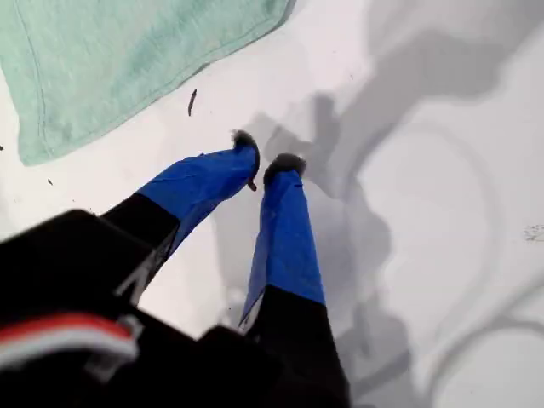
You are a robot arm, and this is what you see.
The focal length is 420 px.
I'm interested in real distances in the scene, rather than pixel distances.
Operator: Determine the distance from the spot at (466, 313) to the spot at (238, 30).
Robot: 0.145 meters.
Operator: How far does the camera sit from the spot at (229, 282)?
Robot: 0.216 meters.
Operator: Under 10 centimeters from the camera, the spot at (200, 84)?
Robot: No.
